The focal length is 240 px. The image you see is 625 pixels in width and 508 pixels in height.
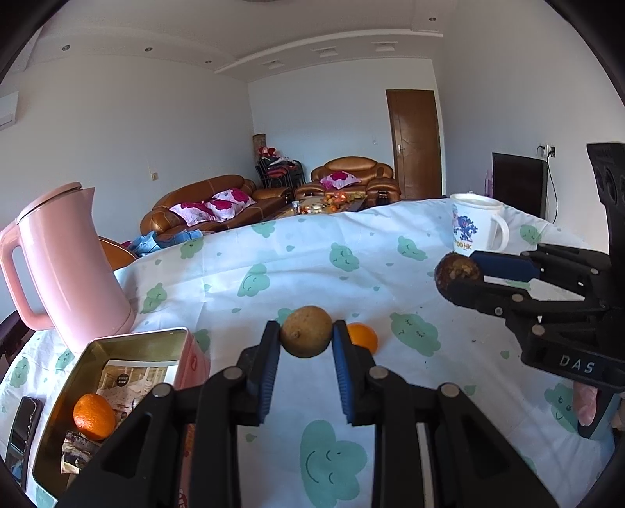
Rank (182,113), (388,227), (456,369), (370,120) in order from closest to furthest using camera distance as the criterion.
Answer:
(456,369) → (388,227) → (182,113) → (370,120)

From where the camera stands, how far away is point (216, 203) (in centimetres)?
254.2

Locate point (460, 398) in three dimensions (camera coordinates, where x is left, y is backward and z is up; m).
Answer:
(-0.050, -0.057, -0.043)

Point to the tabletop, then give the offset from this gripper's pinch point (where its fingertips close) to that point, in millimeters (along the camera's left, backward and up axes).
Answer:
(351, 250), offset (-76, -260, 62)

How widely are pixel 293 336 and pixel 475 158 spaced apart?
3.424 m

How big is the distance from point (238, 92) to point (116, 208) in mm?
3200

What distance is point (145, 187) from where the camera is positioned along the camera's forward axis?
7.116 feet

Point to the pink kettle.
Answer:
(66, 258)

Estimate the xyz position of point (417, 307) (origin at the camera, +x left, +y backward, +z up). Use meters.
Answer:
(-0.127, -0.248, -0.046)

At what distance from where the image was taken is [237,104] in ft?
11.487

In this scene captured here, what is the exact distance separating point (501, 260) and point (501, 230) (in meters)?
0.243

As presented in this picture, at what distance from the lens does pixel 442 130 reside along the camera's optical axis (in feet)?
10.424

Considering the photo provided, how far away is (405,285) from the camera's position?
0.959ft

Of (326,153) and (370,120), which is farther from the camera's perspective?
(326,153)

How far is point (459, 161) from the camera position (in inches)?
111.61

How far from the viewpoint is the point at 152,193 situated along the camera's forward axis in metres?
2.270

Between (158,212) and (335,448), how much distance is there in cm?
262.5

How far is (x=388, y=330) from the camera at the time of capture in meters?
0.226

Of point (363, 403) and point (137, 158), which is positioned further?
point (137, 158)

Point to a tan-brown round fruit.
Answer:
[306, 332]
